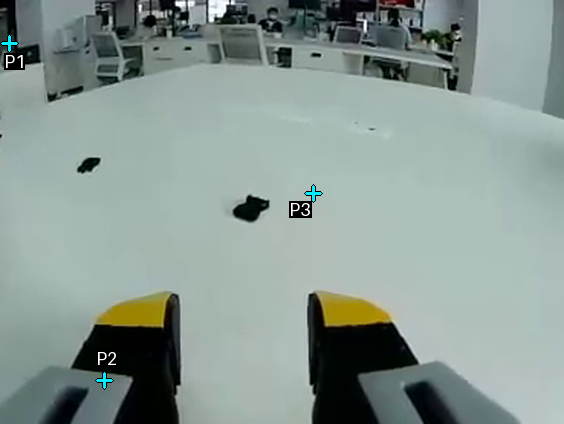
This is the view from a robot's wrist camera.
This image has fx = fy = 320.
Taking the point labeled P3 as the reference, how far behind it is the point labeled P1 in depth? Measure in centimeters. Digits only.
314.7
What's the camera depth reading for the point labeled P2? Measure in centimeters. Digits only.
6.0
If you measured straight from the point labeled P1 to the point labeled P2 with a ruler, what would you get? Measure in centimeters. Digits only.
625.5
